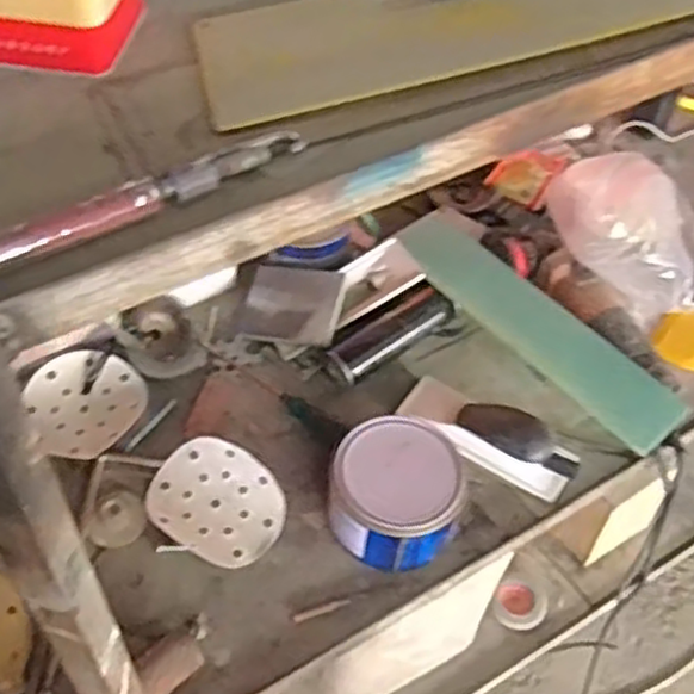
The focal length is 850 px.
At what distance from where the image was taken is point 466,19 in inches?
19.19

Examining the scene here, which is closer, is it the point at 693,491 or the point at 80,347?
the point at 80,347

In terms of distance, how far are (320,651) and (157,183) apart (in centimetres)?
59.6

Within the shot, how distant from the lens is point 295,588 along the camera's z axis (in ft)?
2.84

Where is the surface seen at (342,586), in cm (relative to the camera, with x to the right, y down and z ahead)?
(-0.5, 23.9, 86.5)

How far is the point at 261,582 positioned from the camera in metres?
0.87

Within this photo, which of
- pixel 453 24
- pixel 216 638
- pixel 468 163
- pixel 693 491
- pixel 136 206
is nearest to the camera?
pixel 136 206

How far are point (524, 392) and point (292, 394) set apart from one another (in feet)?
0.91

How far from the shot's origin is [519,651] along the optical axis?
1.37 meters

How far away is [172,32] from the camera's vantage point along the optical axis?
477 millimetres

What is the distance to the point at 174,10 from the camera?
0.49 metres

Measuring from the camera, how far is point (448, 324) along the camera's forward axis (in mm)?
1077

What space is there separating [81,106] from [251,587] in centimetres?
58.1

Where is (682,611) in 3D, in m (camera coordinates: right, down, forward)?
(0.593, 0.466, 1.558)

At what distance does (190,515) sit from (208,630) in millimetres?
124

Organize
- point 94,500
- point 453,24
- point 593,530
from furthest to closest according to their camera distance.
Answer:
point 593,530 → point 94,500 → point 453,24

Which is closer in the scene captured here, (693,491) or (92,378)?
(92,378)

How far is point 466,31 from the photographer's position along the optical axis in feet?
1.57

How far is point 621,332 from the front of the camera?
1.01m

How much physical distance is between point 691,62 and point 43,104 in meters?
0.35

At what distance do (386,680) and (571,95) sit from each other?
1.00m

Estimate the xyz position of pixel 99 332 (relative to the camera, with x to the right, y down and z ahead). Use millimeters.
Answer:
(-293, -18, 991)
